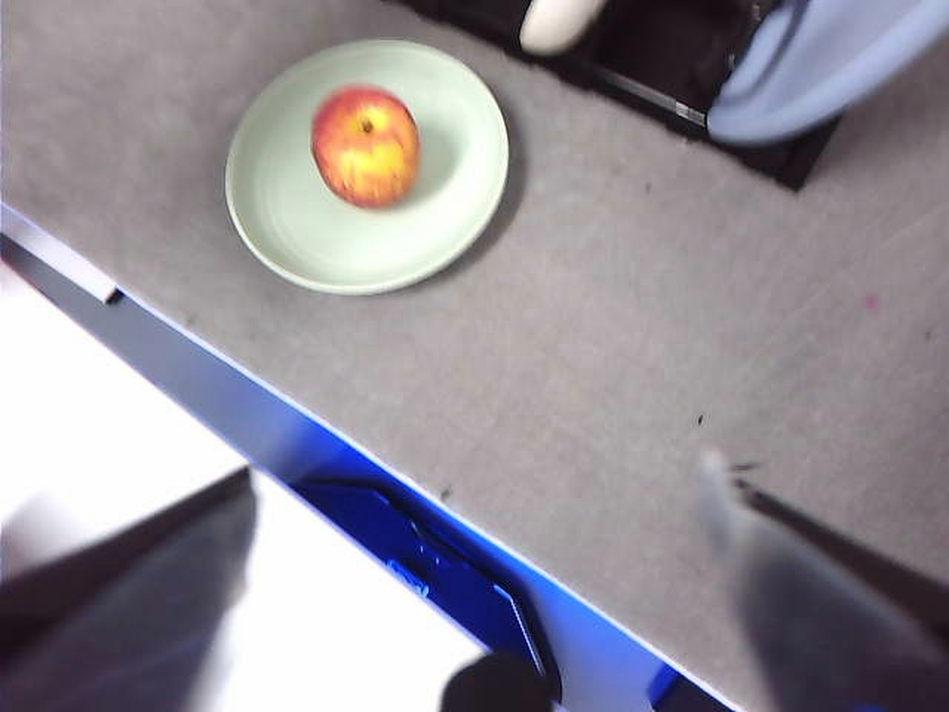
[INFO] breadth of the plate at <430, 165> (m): 0.198
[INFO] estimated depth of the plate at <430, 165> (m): 0.485
